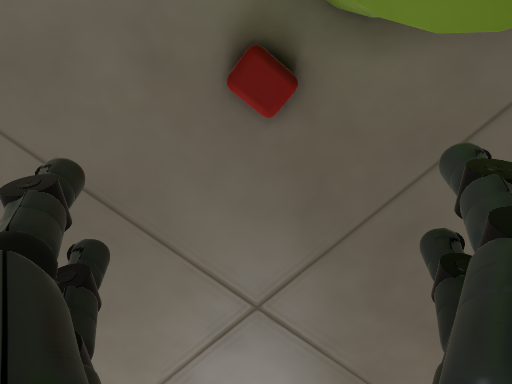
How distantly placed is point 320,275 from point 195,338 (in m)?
0.219

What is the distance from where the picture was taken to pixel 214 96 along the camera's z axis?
13.96 inches

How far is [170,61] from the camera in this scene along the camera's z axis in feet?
1.113

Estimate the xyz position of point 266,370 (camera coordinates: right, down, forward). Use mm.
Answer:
(17, 291, 552)

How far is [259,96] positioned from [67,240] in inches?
12.29

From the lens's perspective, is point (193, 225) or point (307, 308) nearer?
point (193, 225)

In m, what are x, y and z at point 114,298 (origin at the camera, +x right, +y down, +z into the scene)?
(-0.202, 0.152, 0.483)

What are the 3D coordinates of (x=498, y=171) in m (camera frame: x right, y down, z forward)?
(0.070, -0.006, 0.097)

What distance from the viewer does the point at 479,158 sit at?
10.8 cm

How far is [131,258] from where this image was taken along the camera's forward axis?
1.478 ft

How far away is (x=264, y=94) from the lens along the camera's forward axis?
1.063ft

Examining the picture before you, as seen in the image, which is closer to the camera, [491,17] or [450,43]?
[491,17]

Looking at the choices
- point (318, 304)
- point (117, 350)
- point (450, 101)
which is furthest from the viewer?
point (117, 350)

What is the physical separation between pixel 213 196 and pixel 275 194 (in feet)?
0.245

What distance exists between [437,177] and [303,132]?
0.169 m

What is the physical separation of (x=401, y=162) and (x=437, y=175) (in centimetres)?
4.8

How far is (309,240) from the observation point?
1.431 ft

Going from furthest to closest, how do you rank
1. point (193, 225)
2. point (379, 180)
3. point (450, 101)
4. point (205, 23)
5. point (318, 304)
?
point (318, 304), point (193, 225), point (379, 180), point (450, 101), point (205, 23)

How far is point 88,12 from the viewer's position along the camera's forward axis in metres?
0.320

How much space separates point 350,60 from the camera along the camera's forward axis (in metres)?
0.338

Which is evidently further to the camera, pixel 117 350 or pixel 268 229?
pixel 117 350

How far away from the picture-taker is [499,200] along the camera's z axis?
83 millimetres

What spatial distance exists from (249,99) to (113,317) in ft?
1.256
